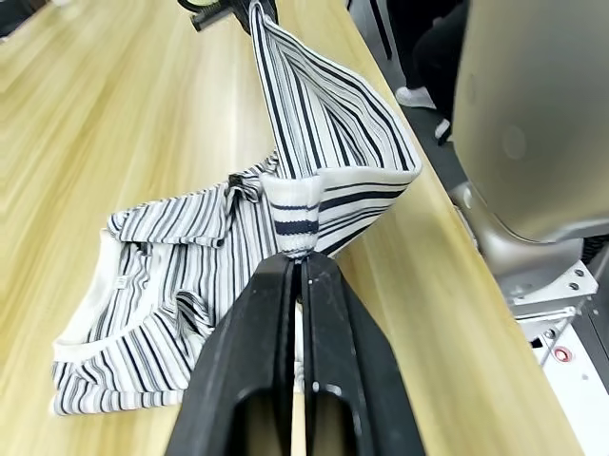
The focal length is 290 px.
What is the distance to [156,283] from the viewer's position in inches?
12.11

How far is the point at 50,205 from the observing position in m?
0.421

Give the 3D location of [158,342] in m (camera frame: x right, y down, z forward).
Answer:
(-0.136, 0.091, 0.265)

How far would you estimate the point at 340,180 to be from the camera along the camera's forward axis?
0.106 metres

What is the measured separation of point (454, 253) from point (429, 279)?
0.037 metres

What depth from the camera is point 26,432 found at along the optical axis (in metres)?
0.243

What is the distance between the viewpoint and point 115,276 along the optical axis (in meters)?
0.323

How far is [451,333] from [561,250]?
0.420ft

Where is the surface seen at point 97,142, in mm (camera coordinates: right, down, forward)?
(-361, -176, 498)

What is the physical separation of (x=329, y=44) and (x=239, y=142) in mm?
305

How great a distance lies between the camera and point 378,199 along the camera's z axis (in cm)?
13.5

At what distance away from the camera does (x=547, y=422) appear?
0.623ft

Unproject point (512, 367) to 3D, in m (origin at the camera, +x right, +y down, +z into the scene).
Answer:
(0.151, 0.091, 0.211)

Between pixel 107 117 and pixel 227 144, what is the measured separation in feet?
0.980

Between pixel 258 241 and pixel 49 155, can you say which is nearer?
pixel 258 241

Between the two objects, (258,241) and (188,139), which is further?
(188,139)

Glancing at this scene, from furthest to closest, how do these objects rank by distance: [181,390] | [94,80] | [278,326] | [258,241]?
[94,80] > [258,241] > [181,390] > [278,326]

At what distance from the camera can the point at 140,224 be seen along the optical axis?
0.353 meters

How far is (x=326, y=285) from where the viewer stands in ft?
0.240

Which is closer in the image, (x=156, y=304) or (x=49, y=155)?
(x=156, y=304)

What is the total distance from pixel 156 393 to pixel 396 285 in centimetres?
22.5

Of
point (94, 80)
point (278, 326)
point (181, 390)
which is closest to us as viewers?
point (278, 326)

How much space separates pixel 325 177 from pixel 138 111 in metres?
0.582
